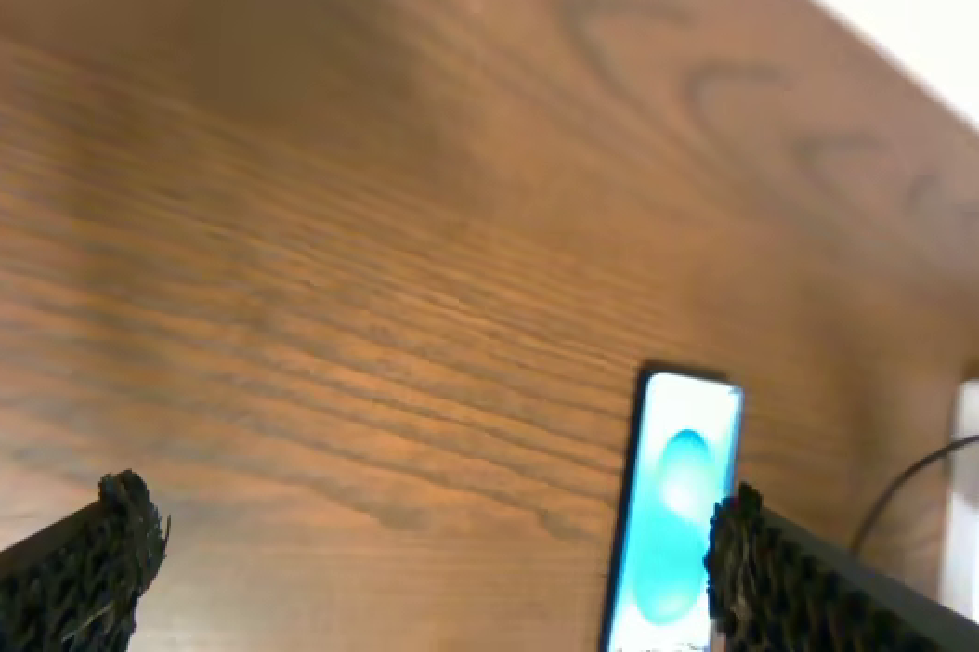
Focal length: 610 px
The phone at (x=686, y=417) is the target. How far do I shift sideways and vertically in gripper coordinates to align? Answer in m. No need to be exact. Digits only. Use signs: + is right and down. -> (+0.13, +0.12)
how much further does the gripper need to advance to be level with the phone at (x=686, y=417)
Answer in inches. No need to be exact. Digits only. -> 8
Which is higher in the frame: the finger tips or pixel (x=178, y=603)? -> the finger tips
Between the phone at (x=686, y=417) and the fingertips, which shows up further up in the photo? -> the phone at (x=686, y=417)
